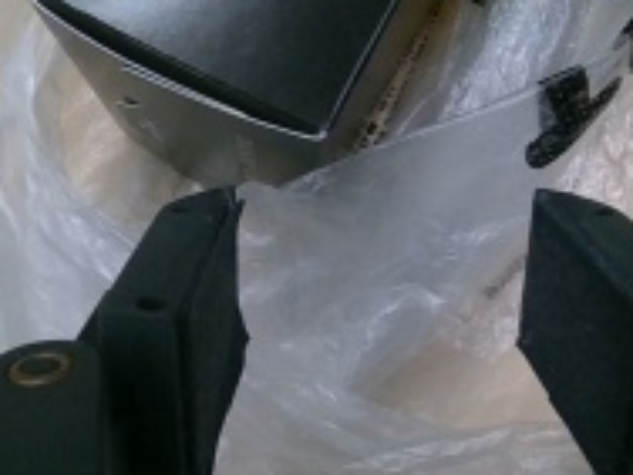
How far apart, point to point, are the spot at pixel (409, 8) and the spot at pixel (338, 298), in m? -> approx. 0.055 m
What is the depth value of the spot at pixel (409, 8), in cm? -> approx. 11.4 cm
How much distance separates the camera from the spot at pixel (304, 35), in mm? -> approx. 104 mm
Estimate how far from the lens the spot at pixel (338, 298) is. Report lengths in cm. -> approx. 14.0 cm
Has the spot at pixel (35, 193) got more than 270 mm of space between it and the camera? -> no
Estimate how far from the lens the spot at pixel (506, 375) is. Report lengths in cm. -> approx. 14.6 cm
